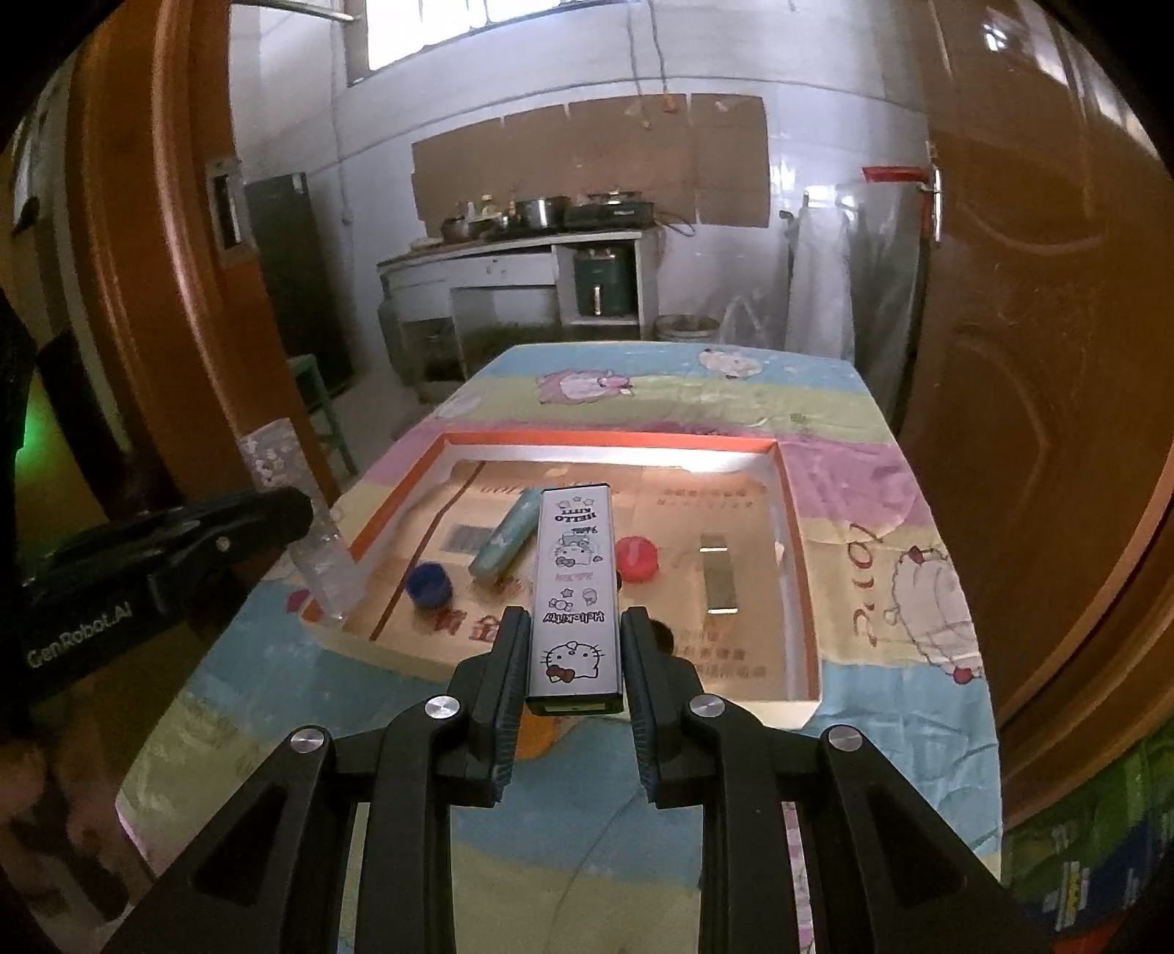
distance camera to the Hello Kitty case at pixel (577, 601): 0.125m
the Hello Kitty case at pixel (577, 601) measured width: 0.023m
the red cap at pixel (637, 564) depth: 0.276m
